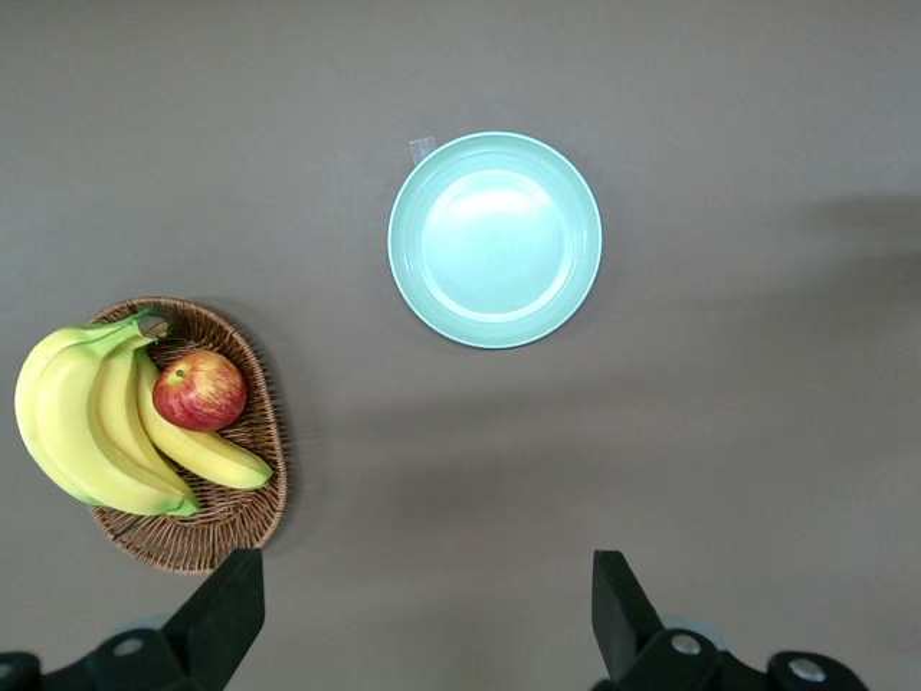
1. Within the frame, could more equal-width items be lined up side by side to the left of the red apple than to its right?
No
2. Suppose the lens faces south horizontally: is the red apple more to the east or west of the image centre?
East
